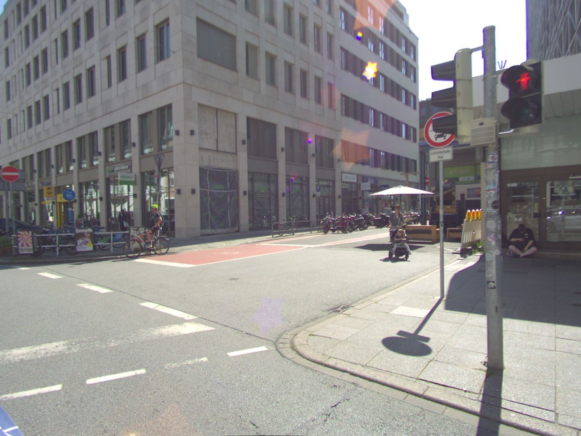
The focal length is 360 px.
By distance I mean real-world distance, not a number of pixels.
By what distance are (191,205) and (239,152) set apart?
17.3 ft

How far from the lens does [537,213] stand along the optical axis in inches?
442

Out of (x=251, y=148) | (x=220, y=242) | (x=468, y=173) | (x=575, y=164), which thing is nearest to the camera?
(x=575, y=164)

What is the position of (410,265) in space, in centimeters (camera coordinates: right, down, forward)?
(326, 126, 1016)

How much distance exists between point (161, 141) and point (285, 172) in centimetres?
964

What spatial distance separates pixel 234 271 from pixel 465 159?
1774 cm

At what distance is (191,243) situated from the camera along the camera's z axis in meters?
18.1

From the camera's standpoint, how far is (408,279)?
8272 mm

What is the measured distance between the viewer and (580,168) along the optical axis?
35.0 ft

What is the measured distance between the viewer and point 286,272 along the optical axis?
9.35 m

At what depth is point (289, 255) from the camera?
12888mm

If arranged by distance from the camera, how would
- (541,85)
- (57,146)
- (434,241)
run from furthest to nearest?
(57,146)
(434,241)
(541,85)

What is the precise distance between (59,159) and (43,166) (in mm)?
3650

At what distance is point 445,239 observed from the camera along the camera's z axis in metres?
16.8

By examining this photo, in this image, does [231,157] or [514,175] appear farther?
[231,157]

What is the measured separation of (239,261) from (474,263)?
6.90 m

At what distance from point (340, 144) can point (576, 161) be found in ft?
79.5

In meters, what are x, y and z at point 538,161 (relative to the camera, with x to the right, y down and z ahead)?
(7.37, -1.63, 11.27)

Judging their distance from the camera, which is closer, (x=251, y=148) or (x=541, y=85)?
(x=541, y=85)

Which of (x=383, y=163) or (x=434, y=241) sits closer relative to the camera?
(x=434, y=241)

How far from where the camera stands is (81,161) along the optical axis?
1167 inches

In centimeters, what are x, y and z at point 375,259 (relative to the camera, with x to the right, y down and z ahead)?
(262, 125, 1144)

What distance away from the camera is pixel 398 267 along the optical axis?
9942 millimetres
